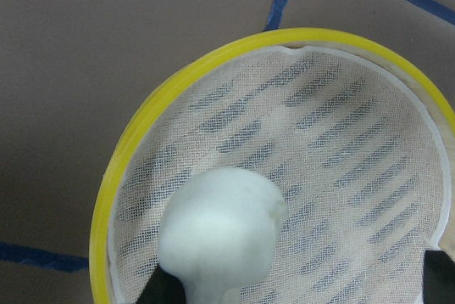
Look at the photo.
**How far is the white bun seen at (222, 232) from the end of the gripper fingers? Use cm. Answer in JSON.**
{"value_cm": 3.5}

